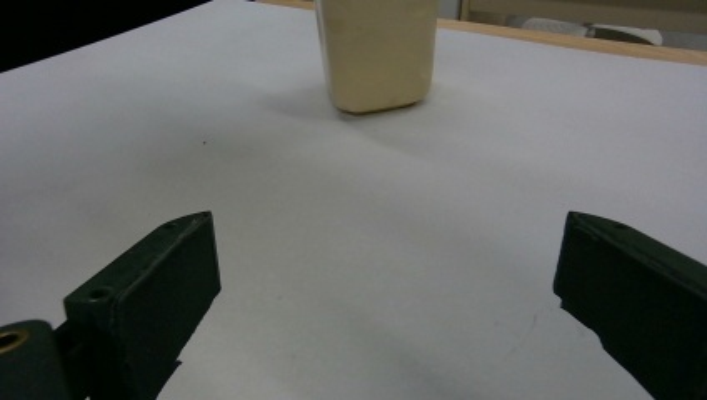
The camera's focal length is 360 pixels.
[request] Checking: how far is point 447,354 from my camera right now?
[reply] 15.0 cm
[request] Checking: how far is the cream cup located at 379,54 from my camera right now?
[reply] 25.8 cm
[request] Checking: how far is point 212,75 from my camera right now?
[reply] 38.0 cm
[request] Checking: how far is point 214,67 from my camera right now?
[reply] 39.8 cm
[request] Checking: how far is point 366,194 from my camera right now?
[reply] 22.6 cm
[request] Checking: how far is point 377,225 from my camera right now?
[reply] 20.6 cm
